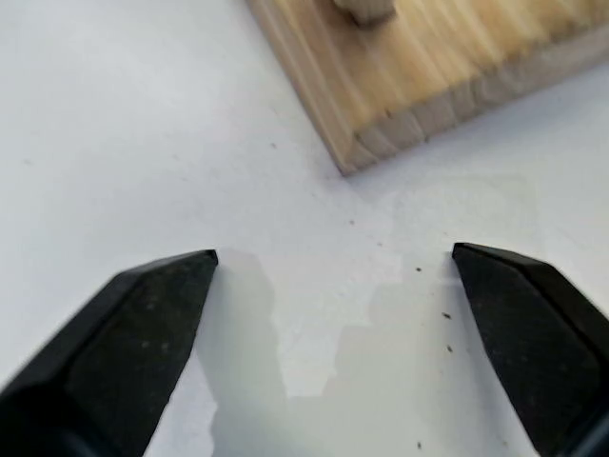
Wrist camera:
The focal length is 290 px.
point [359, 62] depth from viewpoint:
85 mm.
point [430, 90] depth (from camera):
82 mm.
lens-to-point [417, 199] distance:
108 mm.
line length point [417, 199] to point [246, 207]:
65 mm.
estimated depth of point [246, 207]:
111 mm.
